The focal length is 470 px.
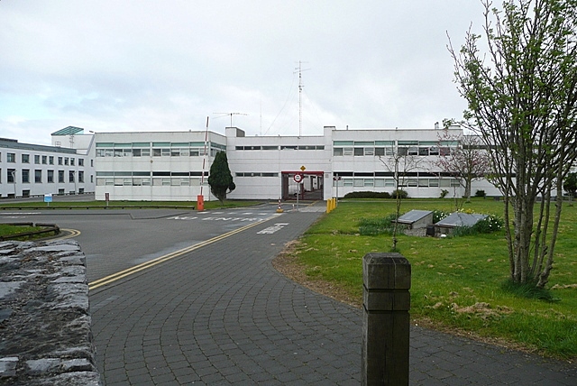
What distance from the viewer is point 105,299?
7438 millimetres

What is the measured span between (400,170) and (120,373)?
49923mm

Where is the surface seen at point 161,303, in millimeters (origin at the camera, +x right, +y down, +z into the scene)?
(-1910, 1666, 7117)

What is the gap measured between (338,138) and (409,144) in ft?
26.2

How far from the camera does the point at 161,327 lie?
5.87 m

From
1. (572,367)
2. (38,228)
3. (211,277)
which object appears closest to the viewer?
(572,367)

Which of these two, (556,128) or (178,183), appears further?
(178,183)

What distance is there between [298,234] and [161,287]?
952 centimetres

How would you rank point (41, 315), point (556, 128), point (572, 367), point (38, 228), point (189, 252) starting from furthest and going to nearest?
point (38, 228)
point (189, 252)
point (556, 128)
point (572, 367)
point (41, 315)

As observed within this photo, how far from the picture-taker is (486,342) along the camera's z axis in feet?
16.8

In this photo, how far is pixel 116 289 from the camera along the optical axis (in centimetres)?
817

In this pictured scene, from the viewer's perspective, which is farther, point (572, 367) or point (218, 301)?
point (218, 301)

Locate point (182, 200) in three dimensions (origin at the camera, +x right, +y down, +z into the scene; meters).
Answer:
(-11.86, 0.86, 52.84)

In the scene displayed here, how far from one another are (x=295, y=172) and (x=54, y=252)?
5105 cm

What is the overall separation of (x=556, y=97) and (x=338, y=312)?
415cm

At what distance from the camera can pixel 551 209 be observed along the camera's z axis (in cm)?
2731

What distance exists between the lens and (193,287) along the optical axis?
325 inches

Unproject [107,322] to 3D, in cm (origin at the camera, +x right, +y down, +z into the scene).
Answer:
(-236, 169, 616)

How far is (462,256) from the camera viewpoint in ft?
35.2

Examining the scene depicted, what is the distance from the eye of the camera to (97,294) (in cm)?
782

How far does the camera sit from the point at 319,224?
21.7 metres

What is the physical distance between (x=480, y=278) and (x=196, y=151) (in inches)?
1840

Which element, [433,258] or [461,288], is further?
[433,258]
